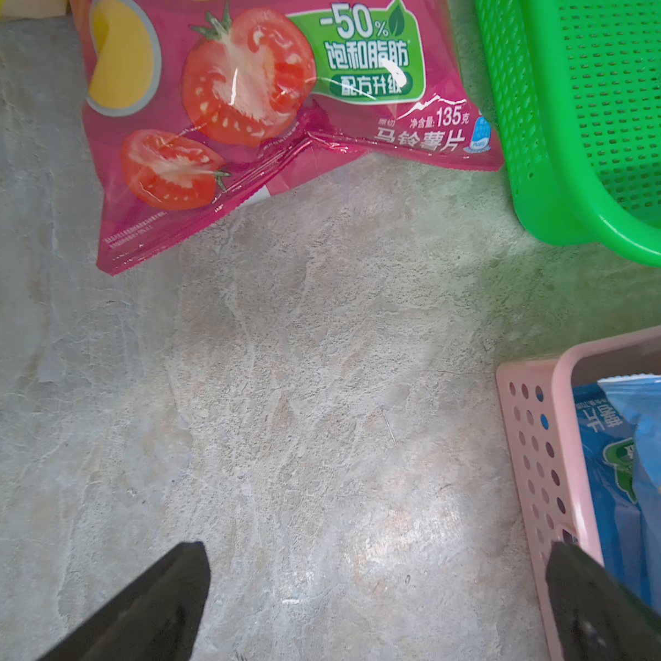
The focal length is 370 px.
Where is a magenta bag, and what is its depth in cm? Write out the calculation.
Location: (248, 95)
Endpoints: (88, 137), (467, 98)
Span in pixels = sqrt((467 - 88)^2 + (137 - 98)^2) = 381 px
Physical span: about 16.3 cm
Distance from the camera = focal length * physical span / span in pixels = 370 * 16.3 / 381 = 15.8 cm
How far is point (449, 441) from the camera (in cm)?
24.7
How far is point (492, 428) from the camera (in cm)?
25.2
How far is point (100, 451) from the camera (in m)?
0.209
